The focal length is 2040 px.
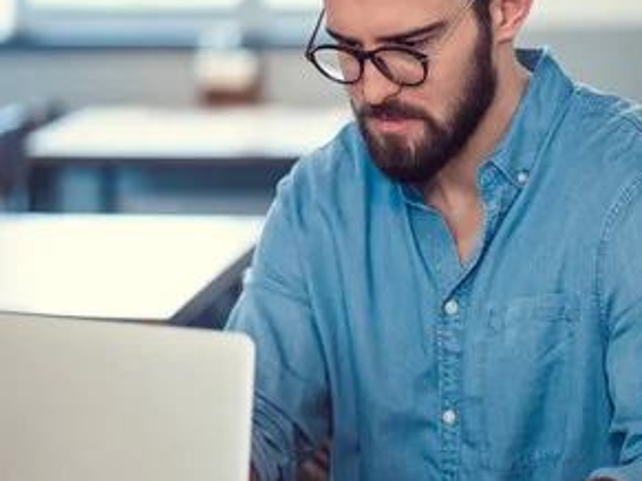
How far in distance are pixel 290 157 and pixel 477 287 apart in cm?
340

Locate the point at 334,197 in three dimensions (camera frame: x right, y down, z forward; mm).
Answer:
(15, -49, 2336)

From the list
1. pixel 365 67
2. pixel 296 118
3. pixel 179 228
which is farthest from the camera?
pixel 296 118

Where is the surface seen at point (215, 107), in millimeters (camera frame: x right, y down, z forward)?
(-374, -473, 7284)

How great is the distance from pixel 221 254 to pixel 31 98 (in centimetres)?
399

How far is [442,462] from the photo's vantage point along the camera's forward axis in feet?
7.39

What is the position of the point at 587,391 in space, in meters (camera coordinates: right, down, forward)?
(0.29, 0.16, 2.19)

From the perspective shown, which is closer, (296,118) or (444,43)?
(444,43)

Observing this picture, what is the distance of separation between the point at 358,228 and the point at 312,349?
0.15m

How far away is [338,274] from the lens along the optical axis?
2.31 meters

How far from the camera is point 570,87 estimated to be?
2330 millimetres

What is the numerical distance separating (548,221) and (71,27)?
19.6 feet

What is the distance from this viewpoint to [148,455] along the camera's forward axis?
5.64 feet

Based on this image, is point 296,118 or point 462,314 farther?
point 296,118

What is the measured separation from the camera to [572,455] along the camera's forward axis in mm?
2220

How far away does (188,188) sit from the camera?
7.70 m

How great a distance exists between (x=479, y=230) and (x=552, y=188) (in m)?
0.10

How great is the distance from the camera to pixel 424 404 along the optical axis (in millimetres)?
2252

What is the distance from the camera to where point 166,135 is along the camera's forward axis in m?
6.18

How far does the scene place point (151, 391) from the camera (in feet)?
5.62

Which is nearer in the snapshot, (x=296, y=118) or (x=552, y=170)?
(x=552, y=170)

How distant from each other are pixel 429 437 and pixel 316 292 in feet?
0.69

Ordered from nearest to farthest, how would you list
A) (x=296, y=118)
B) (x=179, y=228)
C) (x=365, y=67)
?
(x=365, y=67) < (x=179, y=228) < (x=296, y=118)
